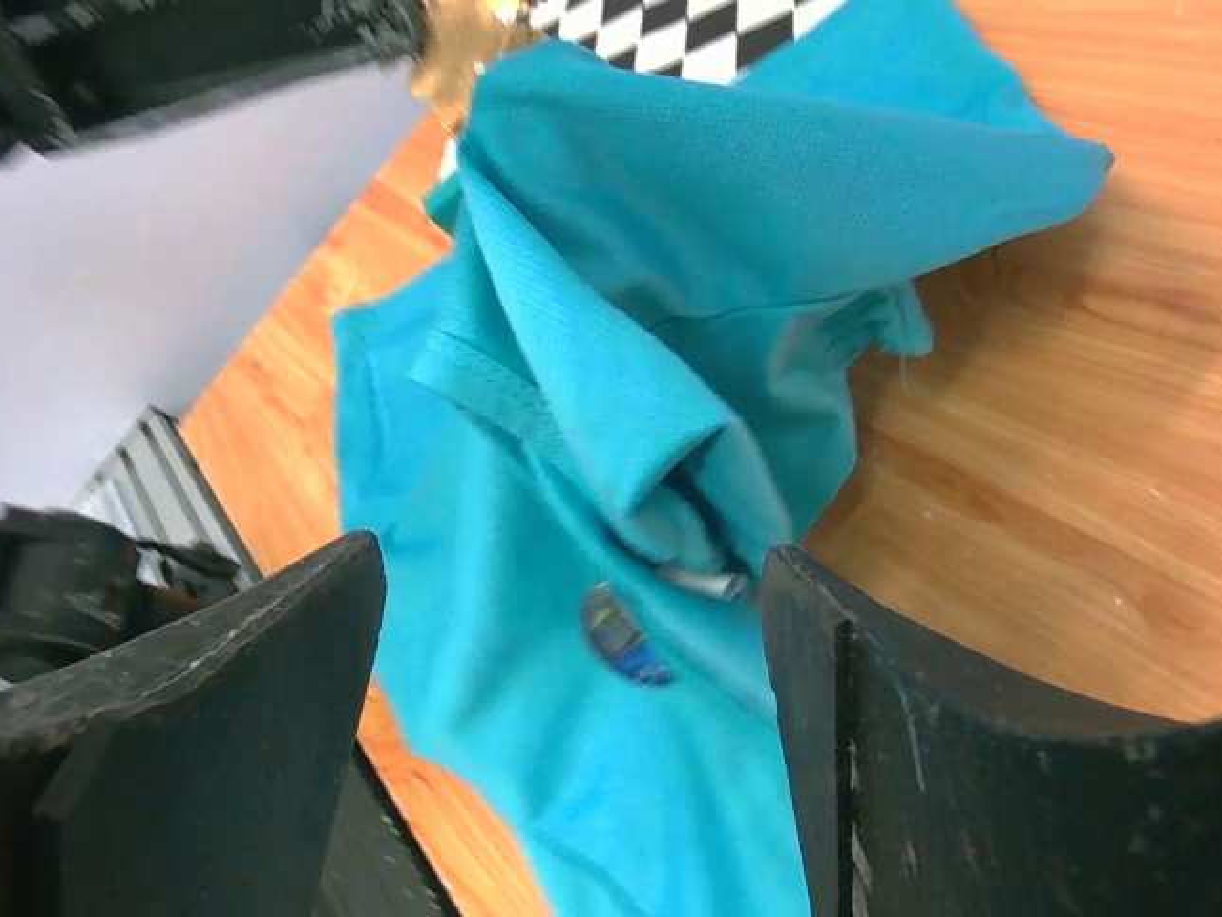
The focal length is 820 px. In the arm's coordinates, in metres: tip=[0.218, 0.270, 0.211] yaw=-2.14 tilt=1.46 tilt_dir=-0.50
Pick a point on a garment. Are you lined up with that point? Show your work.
Garment: pixel (600, 430)
Where the gripper would land if lowered straight down: (875, 753)
Offset right in the picture ≈ 0.004 m
Offset up in the picture ≈ 0.027 m
Picture right, in the arm's axes = (cos(yaw), sin(yaw)) = (cos(-2.14), sin(-2.14)) = (-0.539, -0.842)
Picture up, in the arm's axes = (-sin(yaw), cos(yaw)) = (0.842, -0.539)
Move = offset right × picture right + offset up × picture up = 0.004 × (-0.539, -0.842) + 0.027 × (0.842, -0.539) = (0.021, -0.018) m
New position = tip + move = (0.218, 0.270) + (0.021, -0.018) = (0.239, 0.252) m
Length of the move = √(0.021² + (-0.018)²) = 0.028 m
Lined up (within 0.02 m)? 0.028 ≥ 0.02, so no
